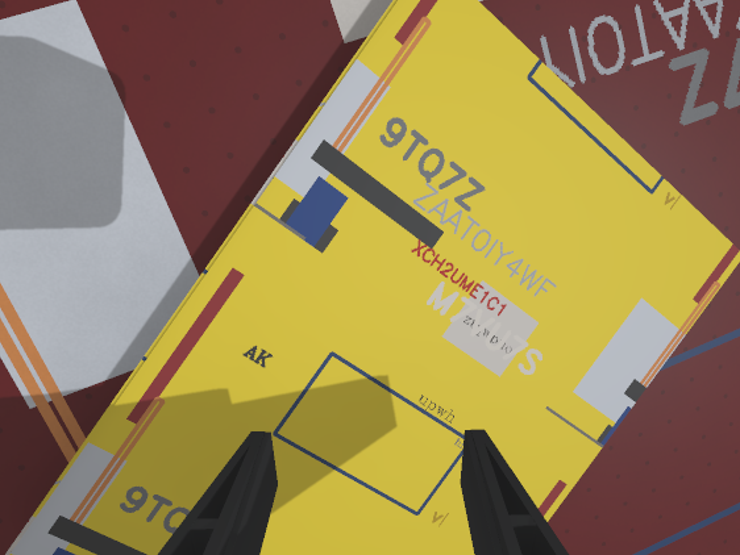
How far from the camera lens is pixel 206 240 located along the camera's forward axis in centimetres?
12.1

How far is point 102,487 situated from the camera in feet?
0.372

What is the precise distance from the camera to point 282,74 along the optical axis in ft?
0.388

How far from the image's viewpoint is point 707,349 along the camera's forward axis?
149 mm

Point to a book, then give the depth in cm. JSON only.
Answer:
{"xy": [396, 325], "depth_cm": 11.9}

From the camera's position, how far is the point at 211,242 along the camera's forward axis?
12.1 centimetres

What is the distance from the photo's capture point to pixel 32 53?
0.110m

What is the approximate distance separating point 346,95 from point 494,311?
0.220ft

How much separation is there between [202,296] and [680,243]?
13.2 centimetres

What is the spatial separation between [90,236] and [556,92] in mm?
124

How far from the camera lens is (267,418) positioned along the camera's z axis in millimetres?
117

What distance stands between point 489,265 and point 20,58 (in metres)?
0.123

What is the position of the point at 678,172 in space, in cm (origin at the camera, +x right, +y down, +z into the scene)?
(9.6, -3.3, 13.8)

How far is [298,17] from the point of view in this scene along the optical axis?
0.383 ft

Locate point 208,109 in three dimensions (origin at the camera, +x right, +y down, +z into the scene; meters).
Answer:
(-0.040, -0.042, 0.117)
